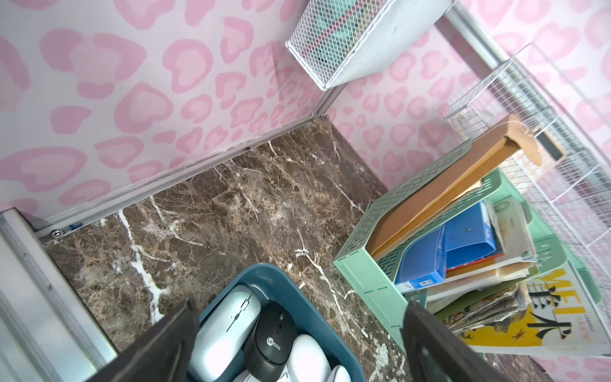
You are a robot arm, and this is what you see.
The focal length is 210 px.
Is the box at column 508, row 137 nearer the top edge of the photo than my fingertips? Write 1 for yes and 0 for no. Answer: 1
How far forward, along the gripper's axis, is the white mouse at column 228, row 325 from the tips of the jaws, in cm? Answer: 11.3 centimeters
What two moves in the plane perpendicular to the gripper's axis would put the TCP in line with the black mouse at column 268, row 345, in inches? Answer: 1.5 inches to the left, then 8.2 inches down
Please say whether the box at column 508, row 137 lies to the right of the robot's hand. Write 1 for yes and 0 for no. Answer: 1
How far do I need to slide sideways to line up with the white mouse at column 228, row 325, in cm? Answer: 9.2 centimeters to the left
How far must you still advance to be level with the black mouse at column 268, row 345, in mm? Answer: 101 millimeters
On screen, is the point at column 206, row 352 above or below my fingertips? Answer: below
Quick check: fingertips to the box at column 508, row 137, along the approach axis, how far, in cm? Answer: 16.9 centimeters
